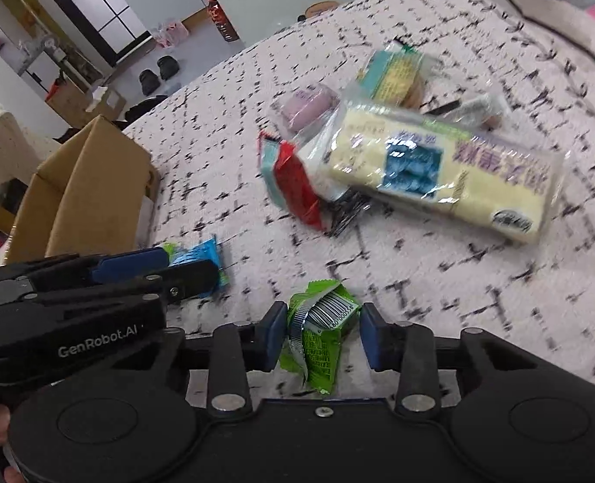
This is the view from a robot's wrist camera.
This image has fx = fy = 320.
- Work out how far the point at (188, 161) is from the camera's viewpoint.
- The point at (188, 161) sits about 30.1 cm away.
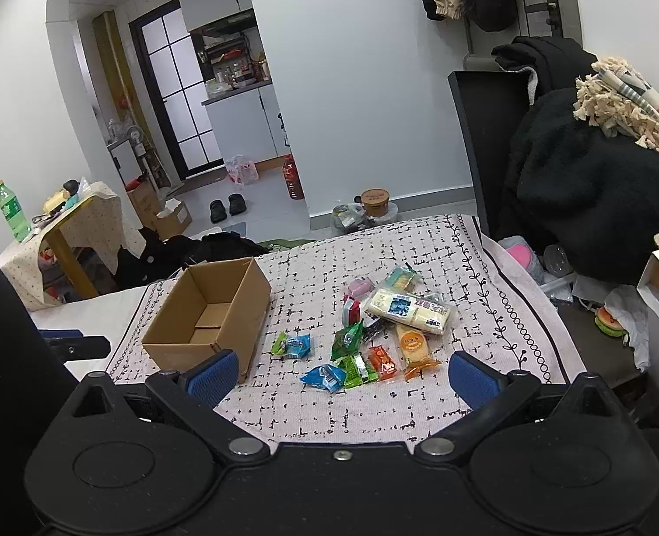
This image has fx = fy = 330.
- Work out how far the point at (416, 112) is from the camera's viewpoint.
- The point at (416, 112) sits about 138.2 cm away.
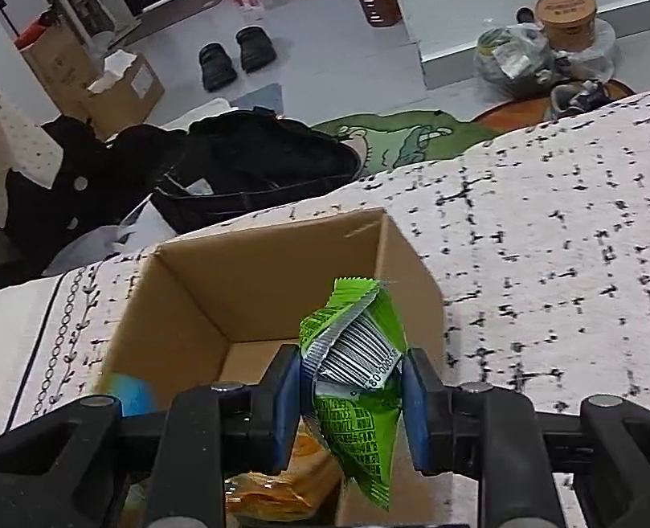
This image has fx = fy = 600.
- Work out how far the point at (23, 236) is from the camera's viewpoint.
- The point at (23, 236) sits about 129.3 cm away.
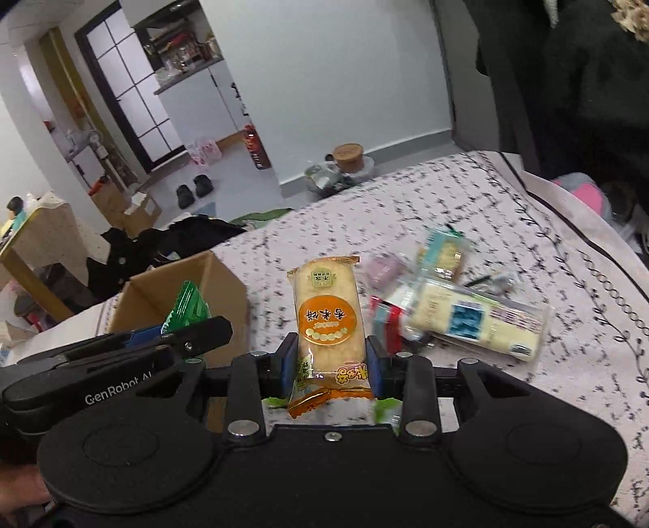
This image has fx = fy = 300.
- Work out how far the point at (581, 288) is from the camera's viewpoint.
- The point at (581, 288) sits about 23.0 cm away.
